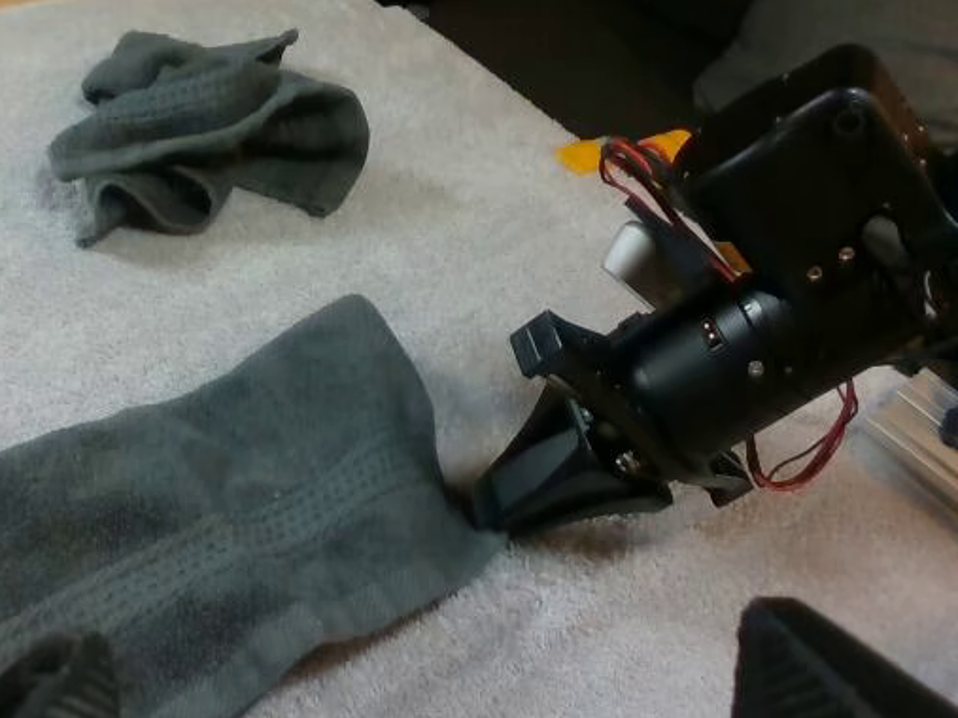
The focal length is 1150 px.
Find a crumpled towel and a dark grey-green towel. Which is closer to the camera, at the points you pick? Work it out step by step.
Crumpled towel: at (212, 125), depth ≈ 59.9 cm
Dark grey-green towel: at (167, 541), depth ≈ 45.9 cm
Compare the depths: 45.9 < 59.9
Answer: dark grey-green towel
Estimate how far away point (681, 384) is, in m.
0.421
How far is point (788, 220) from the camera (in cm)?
38.5
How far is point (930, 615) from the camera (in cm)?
53.7
